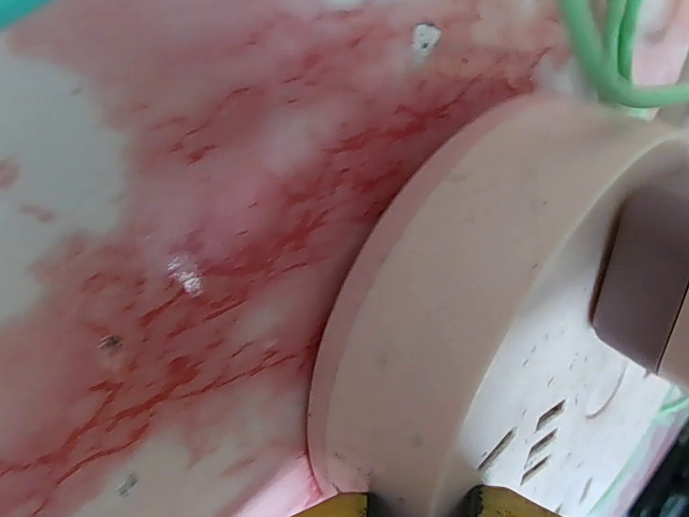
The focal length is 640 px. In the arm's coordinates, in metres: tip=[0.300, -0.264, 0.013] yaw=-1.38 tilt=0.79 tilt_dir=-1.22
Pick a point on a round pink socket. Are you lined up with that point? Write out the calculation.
Round pink socket: at (430, 321)
Going straight down, the gripper lands at: (378, 495)
Error right in the image ≈ 0.006 m
Error up in the image ≈ 0.031 m
Image right, in the arm's axes = (cos(yaw), sin(yaw)) = (cos(-1.38), sin(-1.38)) = (0.190, -0.982)
Image up, in the arm's axes = (-sin(yaw), cos(yaw)) = (0.982, 0.190)
Move = error right · image right + error up · image up = 0.006 · (0.190, -0.982) + 0.031 · (0.982, 0.190) = (0.032, 0.000) m
New position = tip + move = (0.300, -0.264) + (0.032, 0.000) = (0.332, -0.264) m
Length of the move = √(0.032² + 0.000²) = 0.032 m
Lined up (within 0.02 m)? 0.032 ≥ 0.02, so no
